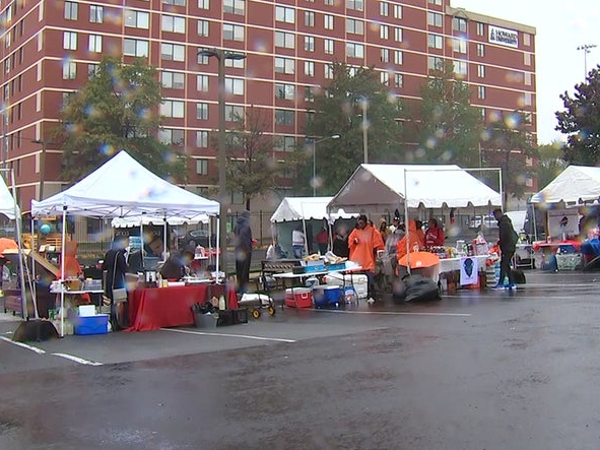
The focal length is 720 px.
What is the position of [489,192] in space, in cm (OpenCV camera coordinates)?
(472, -81, 1772)

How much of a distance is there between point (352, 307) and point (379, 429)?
10190 millimetres

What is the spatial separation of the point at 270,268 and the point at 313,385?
9701mm

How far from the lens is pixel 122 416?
6651mm

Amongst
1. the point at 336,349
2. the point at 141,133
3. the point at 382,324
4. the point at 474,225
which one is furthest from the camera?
the point at 141,133

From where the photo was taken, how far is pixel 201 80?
220 feet

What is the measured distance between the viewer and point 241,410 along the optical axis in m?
6.63

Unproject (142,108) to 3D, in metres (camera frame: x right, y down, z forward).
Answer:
(-12.26, -9.13, 57.35)

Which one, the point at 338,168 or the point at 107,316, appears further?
the point at 338,168

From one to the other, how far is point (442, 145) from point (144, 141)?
2974cm

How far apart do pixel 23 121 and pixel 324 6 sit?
30416 mm

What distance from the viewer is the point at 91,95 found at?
184 ft

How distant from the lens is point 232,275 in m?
18.1

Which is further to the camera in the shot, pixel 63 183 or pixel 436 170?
pixel 63 183

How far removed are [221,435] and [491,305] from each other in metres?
8.90

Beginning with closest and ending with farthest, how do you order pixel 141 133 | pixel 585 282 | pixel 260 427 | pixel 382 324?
pixel 260 427
pixel 382 324
pixel 585 282
pixel 141 133

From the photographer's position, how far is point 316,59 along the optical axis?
72.5 metres

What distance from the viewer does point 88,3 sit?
61647 millimetres

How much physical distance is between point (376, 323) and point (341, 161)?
55547mm

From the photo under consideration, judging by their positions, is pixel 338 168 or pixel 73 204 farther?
pixel 338 168

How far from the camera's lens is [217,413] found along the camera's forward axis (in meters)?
6.57

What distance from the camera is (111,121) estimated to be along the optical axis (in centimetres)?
5665

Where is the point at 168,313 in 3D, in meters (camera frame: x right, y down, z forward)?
(-2.43, 1.63, 13.63)
